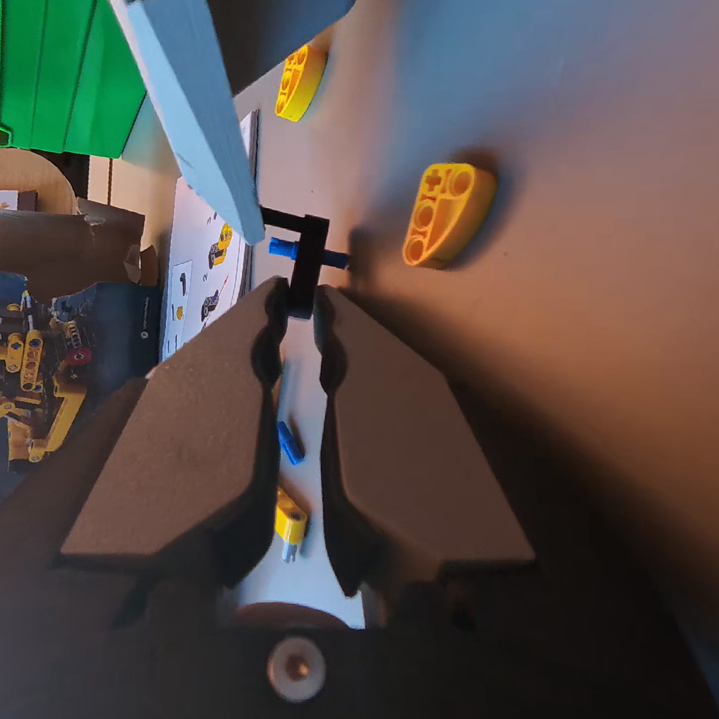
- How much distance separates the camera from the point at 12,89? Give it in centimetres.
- about 32.3 centimetres
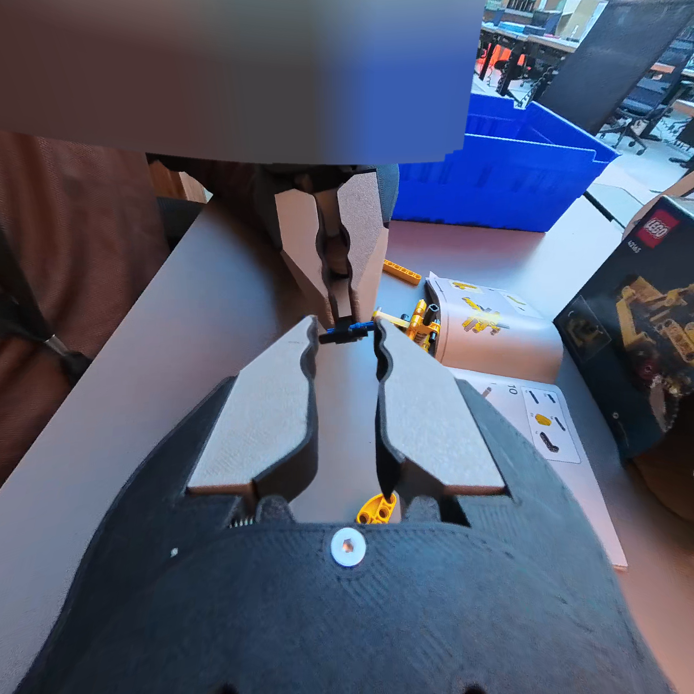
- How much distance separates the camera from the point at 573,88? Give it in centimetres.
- about 119.1 centimetres
